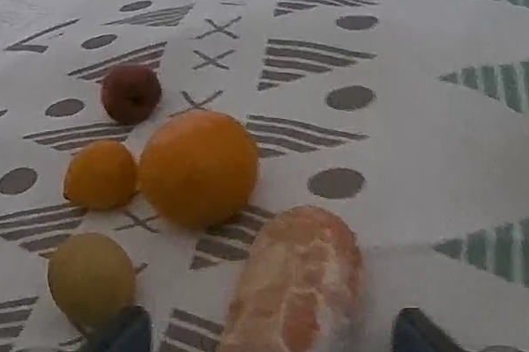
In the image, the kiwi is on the left.
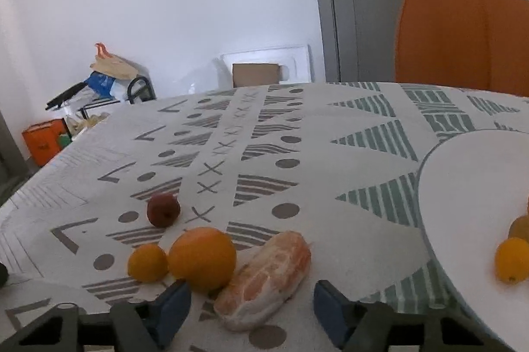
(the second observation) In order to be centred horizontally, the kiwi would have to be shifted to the left.
